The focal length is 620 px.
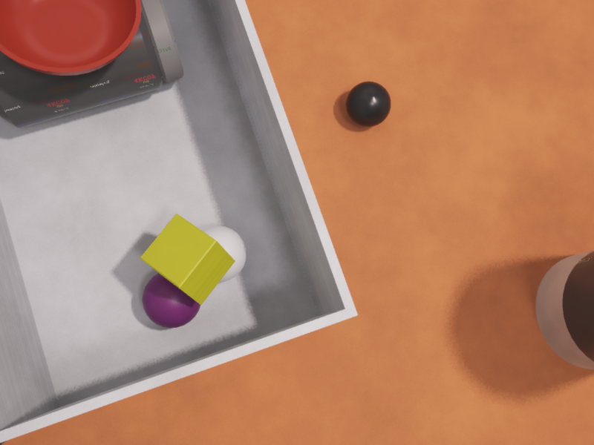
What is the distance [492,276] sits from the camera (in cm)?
47.3

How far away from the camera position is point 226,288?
0.45m

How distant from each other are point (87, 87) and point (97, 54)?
0.03m

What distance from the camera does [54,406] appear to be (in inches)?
16.37

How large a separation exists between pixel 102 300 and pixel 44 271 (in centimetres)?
4.6

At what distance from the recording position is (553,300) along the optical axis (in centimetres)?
44.6

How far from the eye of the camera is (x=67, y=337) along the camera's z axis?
0.43 m

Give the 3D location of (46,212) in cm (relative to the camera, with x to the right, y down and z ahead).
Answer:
(-18.1, -0.7, 44.8)

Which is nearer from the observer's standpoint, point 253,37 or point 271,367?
point 253,37

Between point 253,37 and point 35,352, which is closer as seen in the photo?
point 253,37

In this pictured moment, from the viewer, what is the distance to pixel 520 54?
1.672ft

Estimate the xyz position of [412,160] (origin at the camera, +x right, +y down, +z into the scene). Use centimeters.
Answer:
(9.0, -4.8, 48.4)

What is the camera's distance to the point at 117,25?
0.39m

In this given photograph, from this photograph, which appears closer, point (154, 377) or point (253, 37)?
point (154, 377)

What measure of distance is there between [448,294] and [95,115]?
0.973 ft

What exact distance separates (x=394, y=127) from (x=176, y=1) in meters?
0.20

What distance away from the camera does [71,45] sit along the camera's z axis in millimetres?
388
